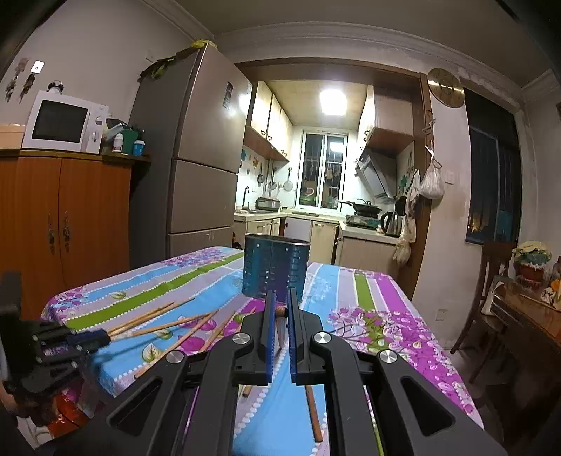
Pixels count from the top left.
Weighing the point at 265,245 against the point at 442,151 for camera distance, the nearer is the point at 265,245.
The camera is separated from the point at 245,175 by 284.0 centimetres.
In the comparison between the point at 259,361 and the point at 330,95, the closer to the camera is the point at 259,361.
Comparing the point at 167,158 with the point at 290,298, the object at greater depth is the point at 167,158.
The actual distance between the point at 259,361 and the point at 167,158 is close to 105.8 centimetres.
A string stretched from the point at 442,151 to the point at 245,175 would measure 238.3 centimetres.
